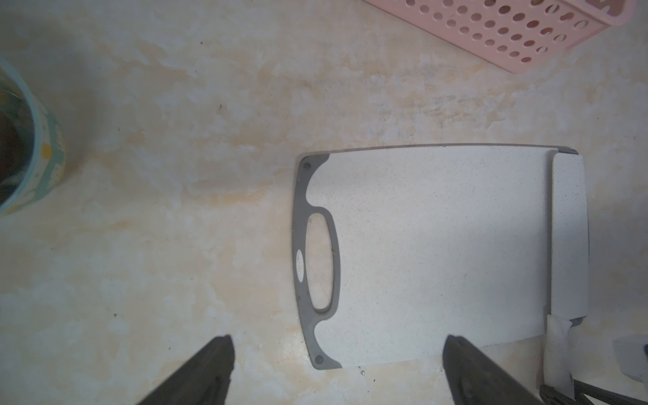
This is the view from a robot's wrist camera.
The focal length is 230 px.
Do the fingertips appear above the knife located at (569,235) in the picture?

no

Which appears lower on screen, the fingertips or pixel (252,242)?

the fingertips

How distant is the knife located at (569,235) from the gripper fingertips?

0.333 m

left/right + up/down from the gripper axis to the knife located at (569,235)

0.285 m to the right and 0.059 m down

